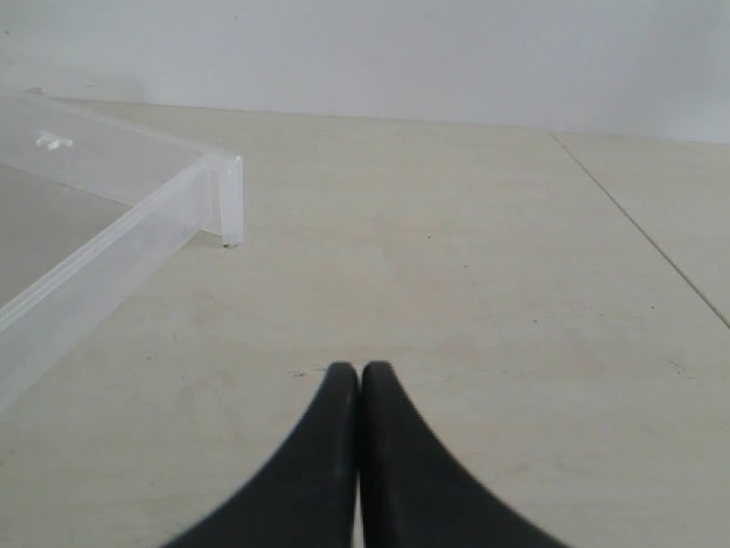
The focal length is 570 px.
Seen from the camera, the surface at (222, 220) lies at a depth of 44.3 cm.
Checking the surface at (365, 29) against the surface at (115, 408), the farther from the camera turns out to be the surface at (365, 29).
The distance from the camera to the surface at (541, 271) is 47.1 cm.
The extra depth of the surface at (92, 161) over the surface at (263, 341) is 9.2 cm.
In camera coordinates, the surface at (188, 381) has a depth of 33.6 cm.
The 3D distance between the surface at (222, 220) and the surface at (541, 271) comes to 25.8 cm.
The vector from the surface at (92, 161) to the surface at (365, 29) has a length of 31.2 cm.
